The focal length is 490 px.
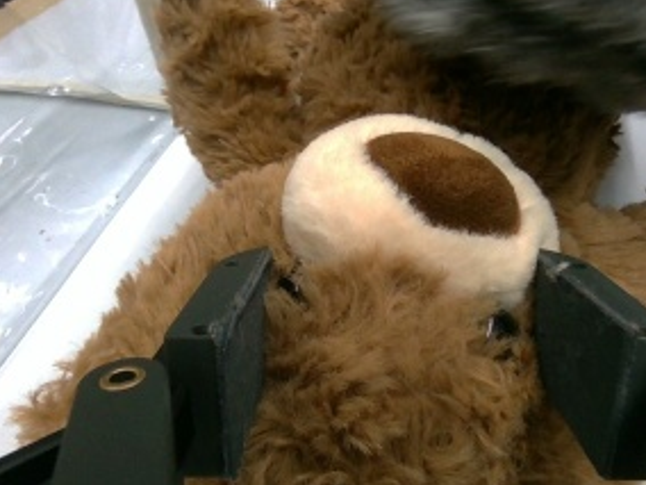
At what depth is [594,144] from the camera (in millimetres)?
153

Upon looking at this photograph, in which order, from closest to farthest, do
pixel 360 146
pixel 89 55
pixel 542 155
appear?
pixel 360 146 < pixel 542 155 < pixel 89 55

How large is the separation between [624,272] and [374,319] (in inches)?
3.37

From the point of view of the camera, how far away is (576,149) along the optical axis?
5.95 inches

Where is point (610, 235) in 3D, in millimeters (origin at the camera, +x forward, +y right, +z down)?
(140, 85, -2)

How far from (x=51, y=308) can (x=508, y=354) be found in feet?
0.693

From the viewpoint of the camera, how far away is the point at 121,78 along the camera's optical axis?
344 mm

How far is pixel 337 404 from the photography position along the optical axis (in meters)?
0.082

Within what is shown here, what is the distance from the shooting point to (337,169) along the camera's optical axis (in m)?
0.096

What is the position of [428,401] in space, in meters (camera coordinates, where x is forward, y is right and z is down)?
(0.081, 0.018, 0.027)

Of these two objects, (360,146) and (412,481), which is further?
(360,146)

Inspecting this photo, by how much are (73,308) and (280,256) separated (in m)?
0.168

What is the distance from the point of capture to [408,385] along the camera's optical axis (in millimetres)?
82

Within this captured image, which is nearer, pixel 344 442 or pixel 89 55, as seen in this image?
pixel 344 442

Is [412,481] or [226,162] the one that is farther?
[226,162]

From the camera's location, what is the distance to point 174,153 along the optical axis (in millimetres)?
296

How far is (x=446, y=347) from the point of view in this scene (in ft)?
0.275

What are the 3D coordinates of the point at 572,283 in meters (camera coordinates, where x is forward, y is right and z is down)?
(0.077, 0.040, 0.007)

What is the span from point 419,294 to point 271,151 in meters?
0.106

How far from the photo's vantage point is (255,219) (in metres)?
0.108

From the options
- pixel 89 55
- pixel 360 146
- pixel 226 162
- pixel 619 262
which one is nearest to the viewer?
pixel 360 146

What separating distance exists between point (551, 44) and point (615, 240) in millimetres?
59
